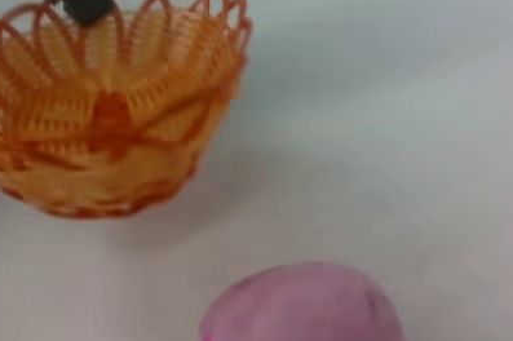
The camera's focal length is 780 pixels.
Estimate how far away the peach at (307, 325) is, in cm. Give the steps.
Physical size: about 5.8 cm
Opposite edges: (200, 325), (401, 325)
Apparent size = 401 - 200 = 201 px
Depth = focal length * physical size / apparent size = 780 * 5.8 / 201 = 22.5 cm
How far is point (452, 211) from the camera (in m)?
0.33
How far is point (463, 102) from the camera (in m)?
0.40
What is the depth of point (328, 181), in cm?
35.6
